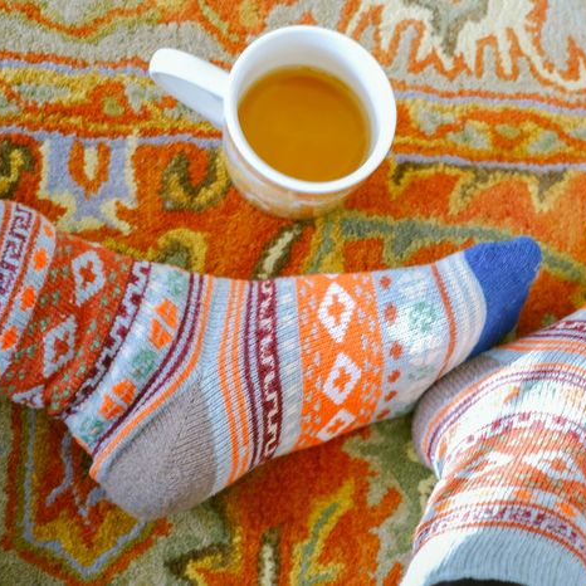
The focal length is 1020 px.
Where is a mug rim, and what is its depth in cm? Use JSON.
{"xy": [380, 122], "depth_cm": 52.1}
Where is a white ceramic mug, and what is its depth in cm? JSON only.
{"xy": [257, 64], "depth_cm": 51.7}
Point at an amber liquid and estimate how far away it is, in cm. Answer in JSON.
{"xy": [306, 123], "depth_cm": 54.4}
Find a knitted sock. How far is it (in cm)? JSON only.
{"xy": [184, 345], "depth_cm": 54.3}
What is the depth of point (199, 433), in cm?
54.1
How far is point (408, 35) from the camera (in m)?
0.639
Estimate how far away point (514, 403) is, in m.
0.557
